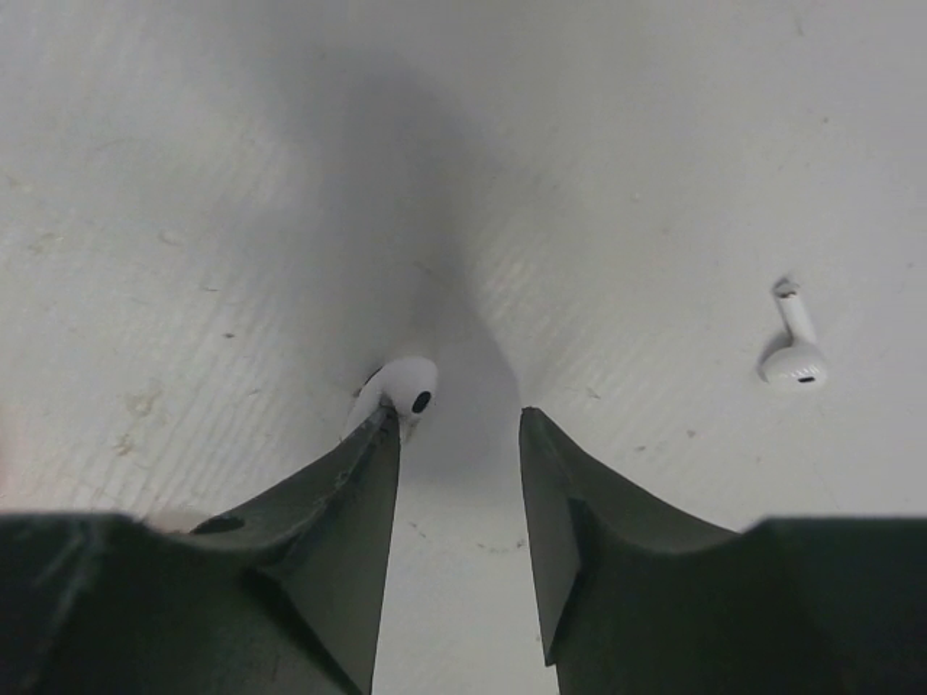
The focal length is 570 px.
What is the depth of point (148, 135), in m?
0.12
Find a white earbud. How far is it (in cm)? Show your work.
Location: (403, 384)
Opposite edges: (357, 398), (436, 389)
Span in pixels = √((436 - 357)² + (398 - 389)²) = 80 px
Real span ≈ 2.1 cm
Distance from the camera = focal length · real span / span in pixels = 570 · 2.1 / 80 = 15.0 cm
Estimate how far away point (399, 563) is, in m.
0.17
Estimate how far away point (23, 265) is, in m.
0.12
